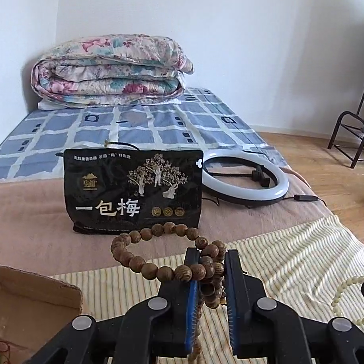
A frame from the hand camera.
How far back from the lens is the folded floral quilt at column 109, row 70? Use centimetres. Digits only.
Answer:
97.6
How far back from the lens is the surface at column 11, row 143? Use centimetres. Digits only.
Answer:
72.4
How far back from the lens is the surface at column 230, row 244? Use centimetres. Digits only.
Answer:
42.2
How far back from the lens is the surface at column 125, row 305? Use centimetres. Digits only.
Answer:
30.8
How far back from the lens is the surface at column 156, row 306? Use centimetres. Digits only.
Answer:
7.0
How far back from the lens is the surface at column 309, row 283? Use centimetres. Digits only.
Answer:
35.1
